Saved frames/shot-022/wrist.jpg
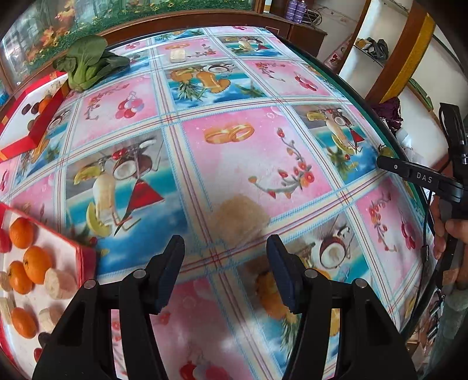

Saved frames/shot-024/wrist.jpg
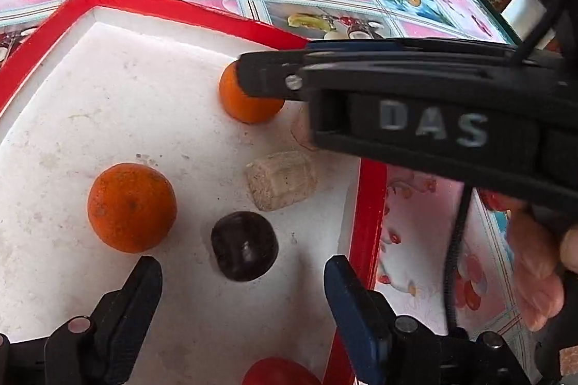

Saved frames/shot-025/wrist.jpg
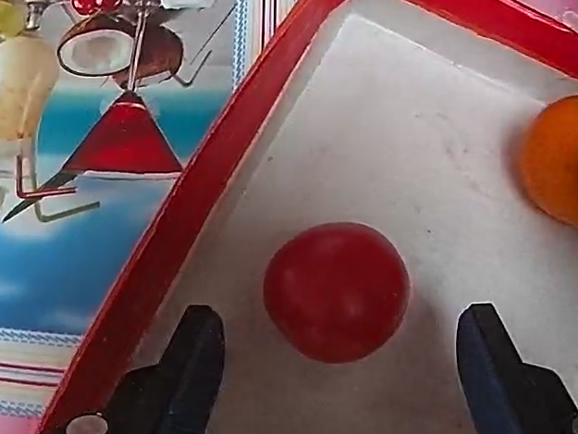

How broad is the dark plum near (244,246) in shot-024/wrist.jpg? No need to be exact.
Looks like 26 mm.
